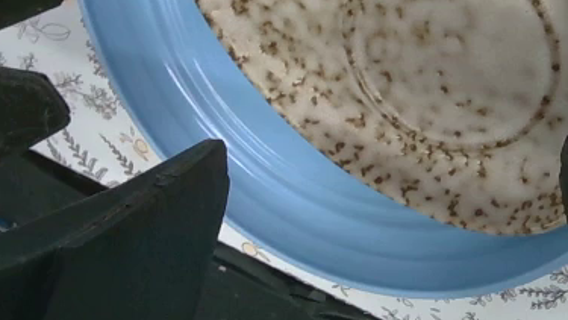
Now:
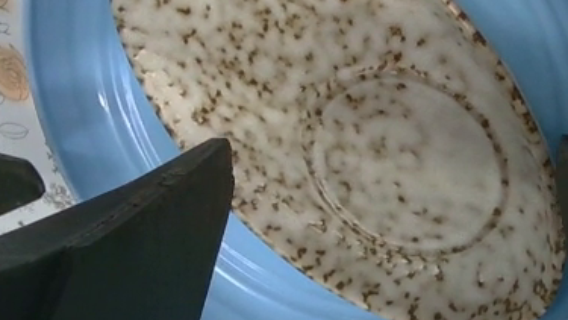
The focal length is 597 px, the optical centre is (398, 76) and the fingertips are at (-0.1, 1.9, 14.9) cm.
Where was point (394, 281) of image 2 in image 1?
[434, 177]
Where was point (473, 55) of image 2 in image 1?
out of view
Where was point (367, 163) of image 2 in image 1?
[409, 50]
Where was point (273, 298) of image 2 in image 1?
[309, 196]
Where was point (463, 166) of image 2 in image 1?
[510, 51]
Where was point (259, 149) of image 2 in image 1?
[299, 39]
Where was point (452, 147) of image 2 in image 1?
[499, 31]
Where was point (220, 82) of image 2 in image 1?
out of view
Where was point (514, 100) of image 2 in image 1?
out of view
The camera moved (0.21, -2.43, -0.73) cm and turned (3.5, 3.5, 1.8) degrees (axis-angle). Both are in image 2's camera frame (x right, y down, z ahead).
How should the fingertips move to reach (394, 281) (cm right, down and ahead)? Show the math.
Match in image 1: (434, 177)
Lens distortion: small
Corrected for the turn = (434, 177) rotated by (-3.5, -3.5, -1.8) degrees = (401, 214)
Shift in y = 214 - 281 = -67 px
Pixels from centre = 214 - 76 = 138 px
Depth = (focal length * move down - pixels from centre * move ahead) / shift = (597 * (-2.43) - 138 * (-0.73)) / (-67) = (-1450.71 - (-100.74)) / (-67) = -1349.97 / (-67) = 20.1 cm
Right of the camera = (x - centre x) * depth / focal length = (394 - 398) * 20.1 / 597 = -0.1 cm
Down from the camera = (y - centre y) * depth / focal length = (281 - 76) * 20.1 / 597 = 6.9 cm
Offset = (right, down, depth) - fingertips = (-0.1, 6.9, 20.1) - (-0.1, 1.9, 14.9) = (0.0, 5.0, 5.2) cm
Between the fingers? no
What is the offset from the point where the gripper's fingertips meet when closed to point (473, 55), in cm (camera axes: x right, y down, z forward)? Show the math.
Match in image 1: out of view, so can't triangulate
Estimated depth: about 15.9 cm
Right of the camera = (x - centre x) * depth / focal length = (473 - 398) * 15.9 / 597 = 2.0 cm
Down from the camera = (y - centre y) * depth / focal length = (55 - 76) * 15.9 / 597 = -0.6 cm
Offset = (right, down, depth) - fingertips = (2.0, -0.6, 15.9) - (-0.1, 1.9, 14.9) = (2.1, -2.5, 1.0) cm
Between the fingers? no
